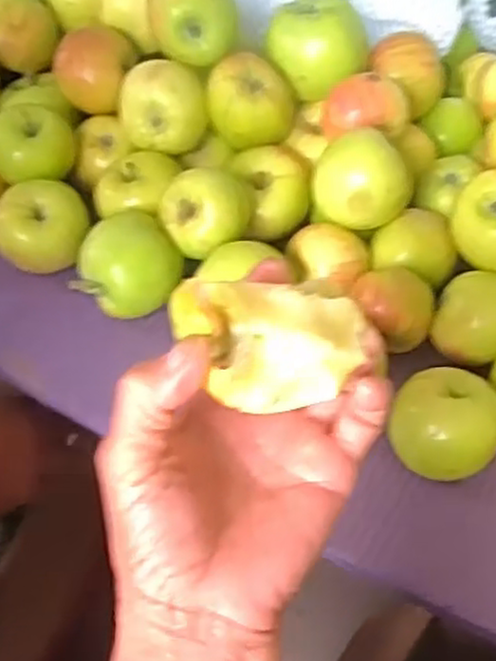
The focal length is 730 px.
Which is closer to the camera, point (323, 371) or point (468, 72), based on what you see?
point (323, 371)

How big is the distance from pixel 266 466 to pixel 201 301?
0.077 metres

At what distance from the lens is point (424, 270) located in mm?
493

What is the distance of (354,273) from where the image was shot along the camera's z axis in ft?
1.618

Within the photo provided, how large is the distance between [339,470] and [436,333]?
0.226m

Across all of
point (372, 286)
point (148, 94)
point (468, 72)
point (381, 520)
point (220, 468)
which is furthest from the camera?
point (468, 72)

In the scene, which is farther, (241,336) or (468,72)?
(468,72)

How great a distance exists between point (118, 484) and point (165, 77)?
0.359m

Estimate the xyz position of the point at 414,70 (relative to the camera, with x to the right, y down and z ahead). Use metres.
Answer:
(0.123, -0.187, 0.555)

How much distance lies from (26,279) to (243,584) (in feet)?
1.210

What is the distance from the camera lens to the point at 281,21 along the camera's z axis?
545mm

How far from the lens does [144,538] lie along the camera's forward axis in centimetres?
24.0

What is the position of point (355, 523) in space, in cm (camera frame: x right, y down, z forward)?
(6.4, 11.5, 41.9)

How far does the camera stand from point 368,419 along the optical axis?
28.0cm

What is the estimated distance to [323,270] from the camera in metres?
0.498

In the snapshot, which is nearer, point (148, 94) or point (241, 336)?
point (241, 336)

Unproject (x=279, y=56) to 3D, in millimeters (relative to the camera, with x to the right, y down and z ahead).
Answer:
(24, -193, 550)

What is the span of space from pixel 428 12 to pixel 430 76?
66mm

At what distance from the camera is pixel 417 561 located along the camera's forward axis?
0.413 m

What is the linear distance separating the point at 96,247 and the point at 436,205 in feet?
0.772

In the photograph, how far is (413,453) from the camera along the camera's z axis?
16.29 inches

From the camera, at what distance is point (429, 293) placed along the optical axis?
1.560 feet

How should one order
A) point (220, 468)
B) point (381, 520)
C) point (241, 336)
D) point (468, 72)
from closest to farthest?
point (241, 336)
point (220, 468)
point (381, 520)
point (468, 72)
